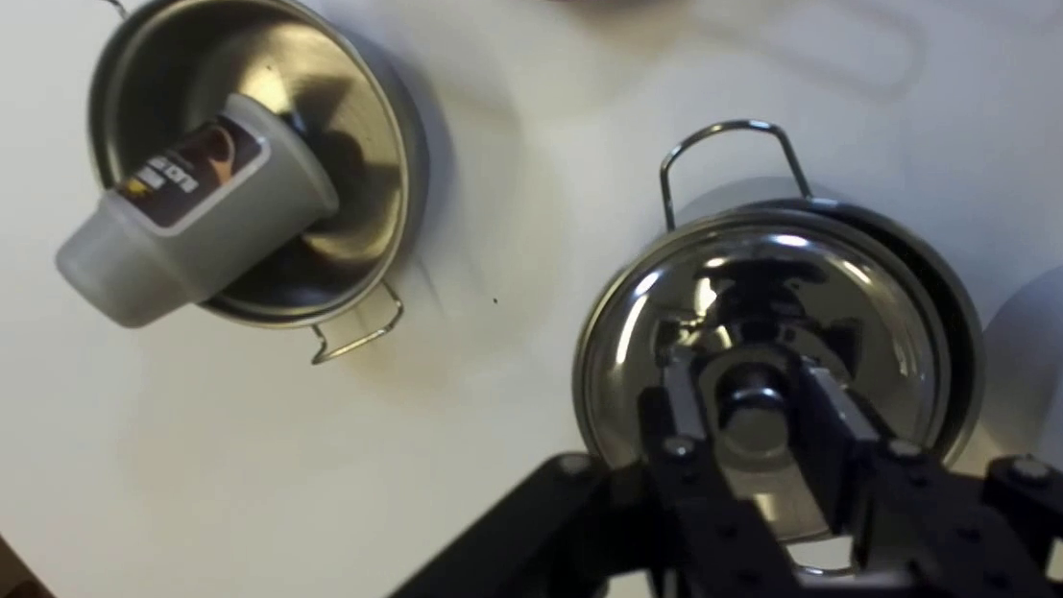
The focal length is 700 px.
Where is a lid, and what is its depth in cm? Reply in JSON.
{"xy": [769, 291], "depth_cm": 17.7}
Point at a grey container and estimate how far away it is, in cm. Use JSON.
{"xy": [226, 209], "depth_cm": 20.0}
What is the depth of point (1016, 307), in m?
0.23
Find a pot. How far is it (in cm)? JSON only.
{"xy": [964, 353], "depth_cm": 18.2}
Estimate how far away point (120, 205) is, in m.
0.19
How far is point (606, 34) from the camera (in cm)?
21.9
